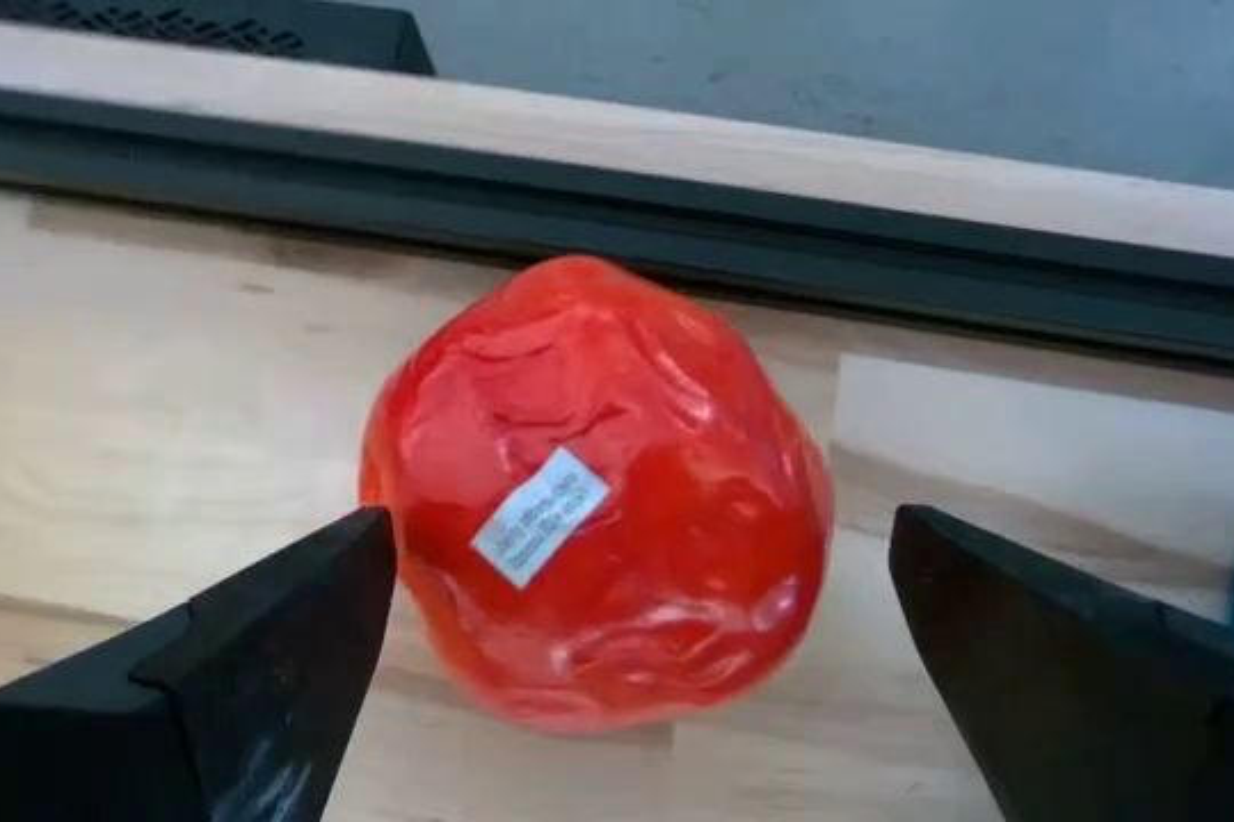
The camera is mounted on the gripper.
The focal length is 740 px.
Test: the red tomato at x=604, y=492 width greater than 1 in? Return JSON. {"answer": true}
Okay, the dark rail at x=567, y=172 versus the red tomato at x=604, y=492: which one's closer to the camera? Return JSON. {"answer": "red tomato"}
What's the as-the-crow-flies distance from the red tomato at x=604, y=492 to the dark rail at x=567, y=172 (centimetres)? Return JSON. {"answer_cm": 8.5}
